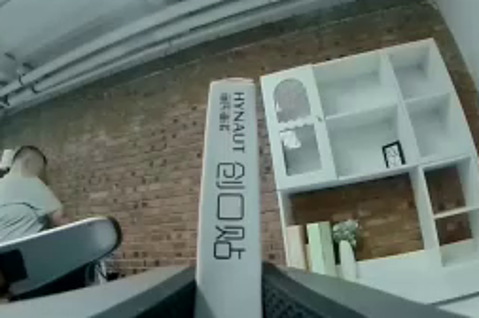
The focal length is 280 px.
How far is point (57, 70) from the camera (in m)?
2.42
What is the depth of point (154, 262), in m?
1.85
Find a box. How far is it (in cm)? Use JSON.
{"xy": [230, 224], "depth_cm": 10.3}
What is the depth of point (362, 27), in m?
1.85
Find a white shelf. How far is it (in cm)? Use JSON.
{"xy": [377, 156], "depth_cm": 152.0}
